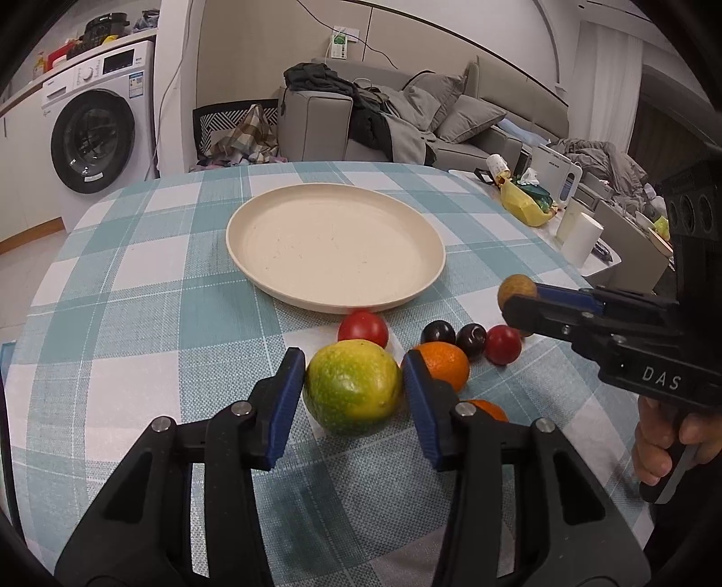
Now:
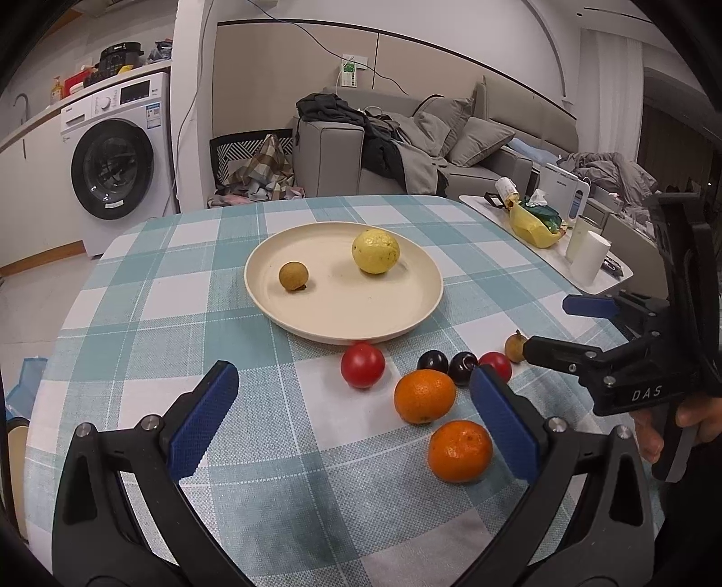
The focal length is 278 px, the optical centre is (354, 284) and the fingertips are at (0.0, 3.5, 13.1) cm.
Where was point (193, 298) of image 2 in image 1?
[169, 264]
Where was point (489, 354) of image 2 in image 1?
[498, 327]
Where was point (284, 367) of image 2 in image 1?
[271, 339]
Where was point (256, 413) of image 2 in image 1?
[239, 395]
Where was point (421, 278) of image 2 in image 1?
[421, 244]
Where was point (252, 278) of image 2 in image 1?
[235, 241]
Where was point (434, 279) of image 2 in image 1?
[435, 246]
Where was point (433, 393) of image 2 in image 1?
[448, 368]
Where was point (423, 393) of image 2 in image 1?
[436, 368]
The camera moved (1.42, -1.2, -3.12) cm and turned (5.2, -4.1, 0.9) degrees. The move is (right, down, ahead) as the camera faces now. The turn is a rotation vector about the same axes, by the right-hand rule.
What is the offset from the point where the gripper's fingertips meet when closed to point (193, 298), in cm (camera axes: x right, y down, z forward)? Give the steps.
Match in image 1: (169, 264)
Lens distortion: too large to triangulate
Estimated depth ≈ 29.9 cm
Right of the camera ≈ -19.6 cm
Down from the camera ≈ 1.7 cm
Offset = (right, down, depth) - fingertips = (-19.6, 1.7, 29.9) - (0.0, 3.5, 13.1) = (-19.6, -1.8, 16.8) cm
Would closing now pinch that exact spot? no
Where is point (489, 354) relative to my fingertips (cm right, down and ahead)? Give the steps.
Match in image 1: (498, 327)
Lens distortion: noticeable, but triangulation still works here
Without the rotation = (498, 327) rotated by (-5.2, 4.1, -0.9) degrees = (528, 353)
Parallax in x = 528 - 489 = 39 px
Pixels from centre = 528 - 354 = 174 px
Depth = (focal length · move right - pixels from centre · move ahead) / parallax = (278 · 1.42 - 174 · (-3.12)) / 39 = (394.76 - (-542.88)) / 39 = 937.64 / 39 = 24.0 cm
Right of the camera ≈ 13.0 cm
Down from the camera ≈ 6.8 cm
Offset = (right, down, depth) - fingertips = (13.0, 6.8, 24.0) - (0.0, 3.5, 13.1) = (13.0, 3.3, 10.9) cm
Would closing now pinch that exact spot? no
